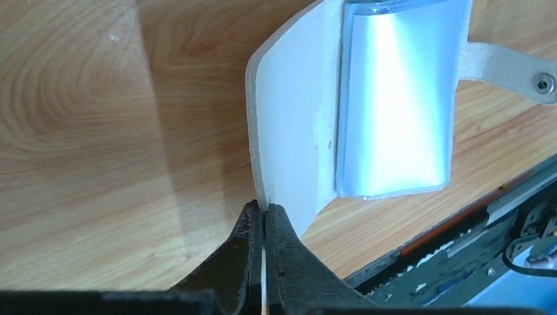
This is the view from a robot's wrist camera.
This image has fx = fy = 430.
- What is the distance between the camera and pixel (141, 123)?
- 14.6 centimetres
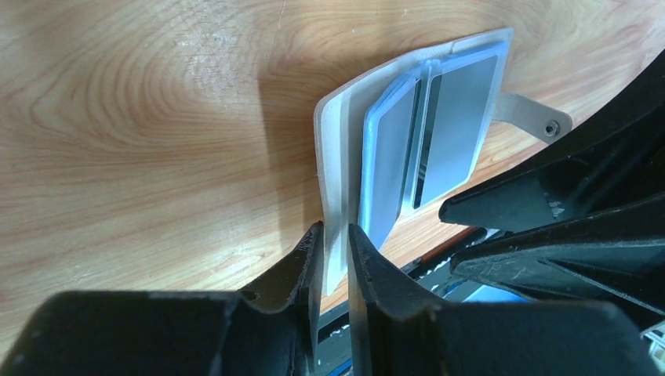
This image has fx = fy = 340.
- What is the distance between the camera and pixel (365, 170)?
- 14.5 centimetres
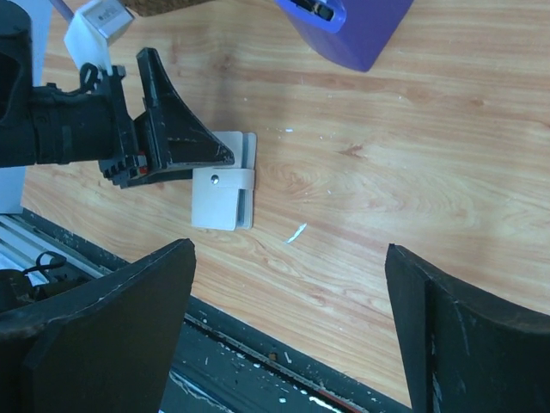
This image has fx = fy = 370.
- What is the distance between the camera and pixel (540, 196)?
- 25.8 centimetres
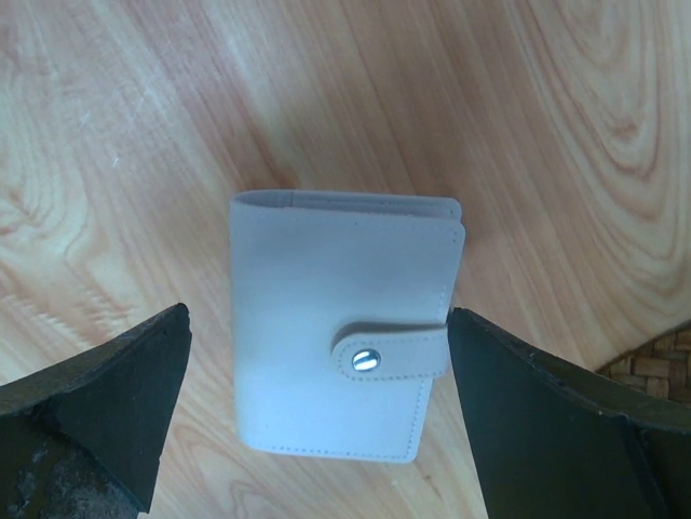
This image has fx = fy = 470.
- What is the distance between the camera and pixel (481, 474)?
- 12.3 centimetres
